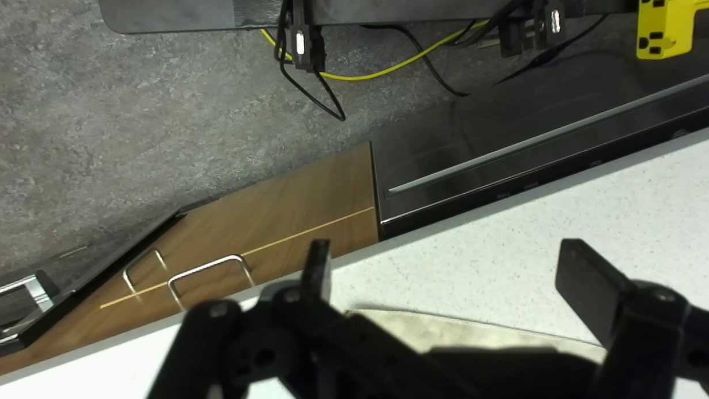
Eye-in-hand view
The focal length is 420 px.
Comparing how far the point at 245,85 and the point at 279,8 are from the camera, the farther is the point at 245,85.
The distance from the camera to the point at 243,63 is 117.9 cm.
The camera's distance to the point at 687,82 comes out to 50.4 cm.
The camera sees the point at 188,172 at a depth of 128.9 cm.
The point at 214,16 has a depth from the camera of 40.3 cm.
